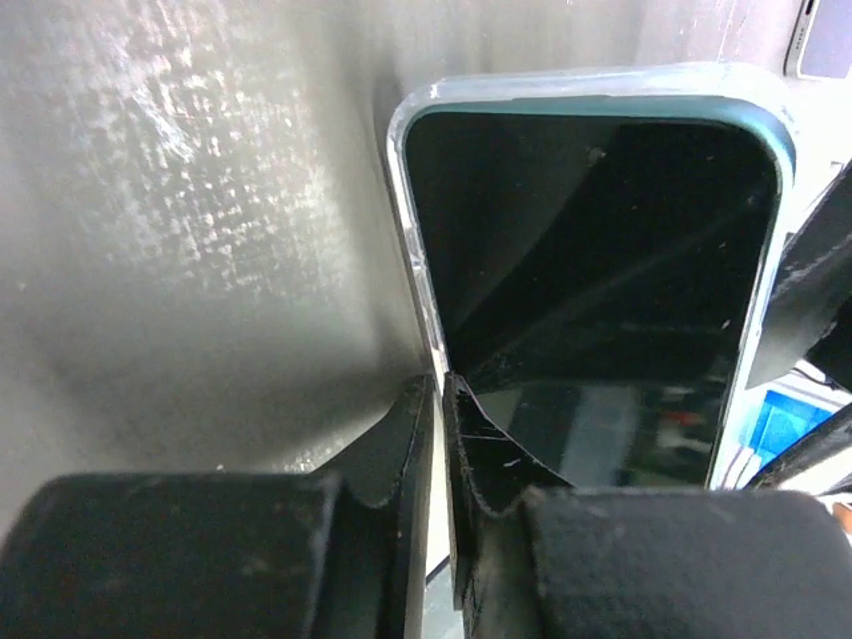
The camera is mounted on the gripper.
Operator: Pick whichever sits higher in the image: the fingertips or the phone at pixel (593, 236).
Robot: the phone at pixel (593, 236)
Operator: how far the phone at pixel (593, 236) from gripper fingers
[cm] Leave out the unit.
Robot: 6.3
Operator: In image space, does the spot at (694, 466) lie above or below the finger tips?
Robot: below
